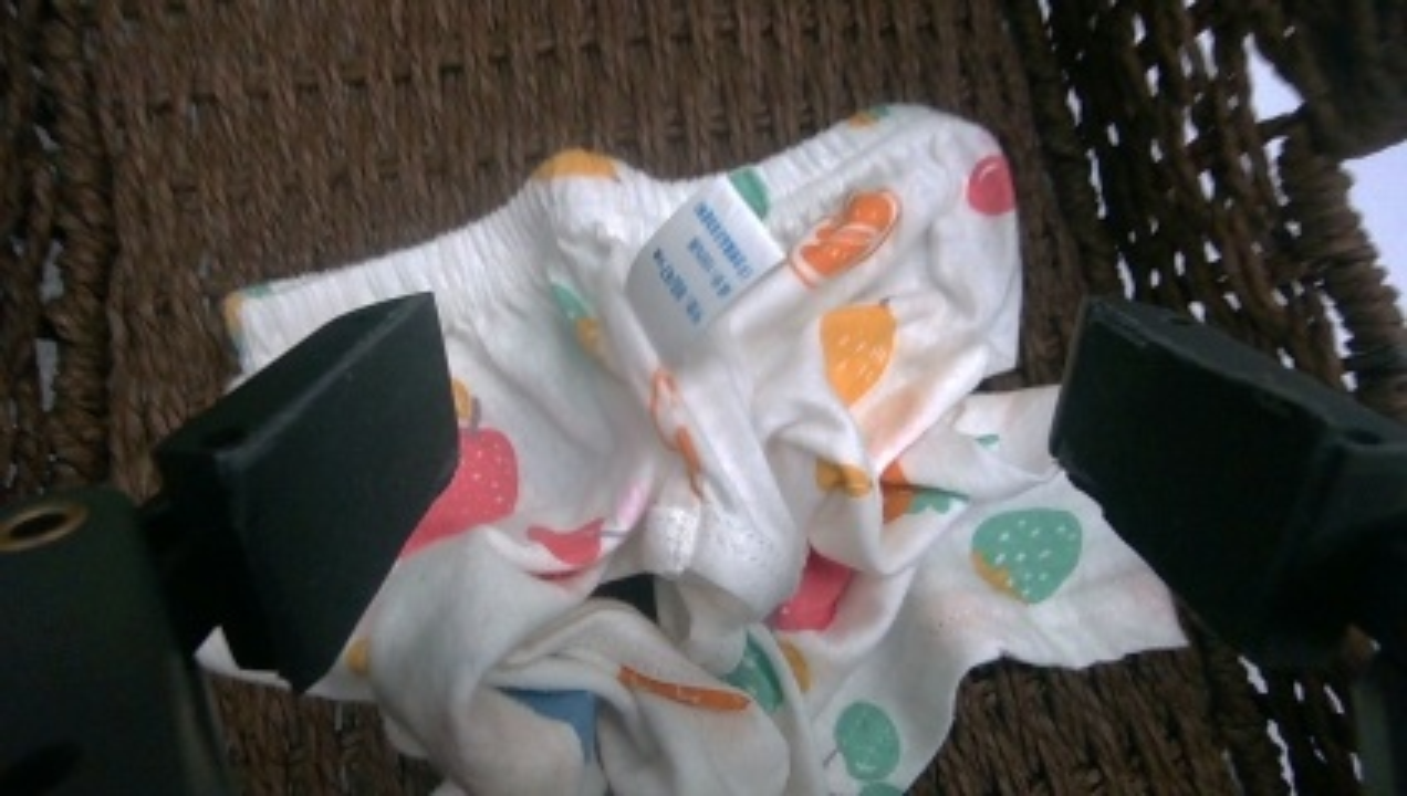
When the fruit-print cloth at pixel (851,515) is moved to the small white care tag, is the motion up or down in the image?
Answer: up
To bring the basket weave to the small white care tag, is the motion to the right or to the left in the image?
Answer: right
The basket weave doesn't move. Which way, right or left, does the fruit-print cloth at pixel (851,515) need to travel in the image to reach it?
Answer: left
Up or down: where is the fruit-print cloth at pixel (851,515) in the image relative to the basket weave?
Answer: down
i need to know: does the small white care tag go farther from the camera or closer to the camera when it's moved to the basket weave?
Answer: farther
